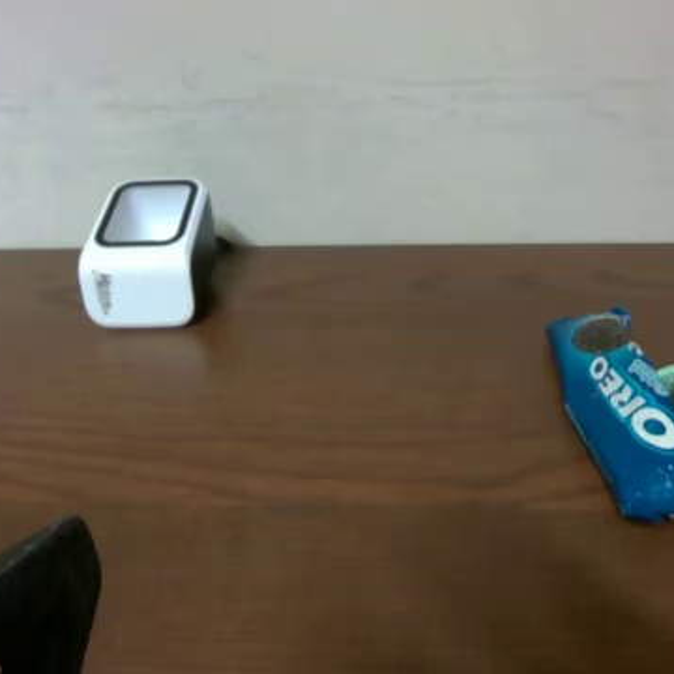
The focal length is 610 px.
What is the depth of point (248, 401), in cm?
40.3
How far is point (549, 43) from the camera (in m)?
0.518
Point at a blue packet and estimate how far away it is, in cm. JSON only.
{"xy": [663, 478], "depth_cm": 29.8}
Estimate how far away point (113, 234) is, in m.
0.480
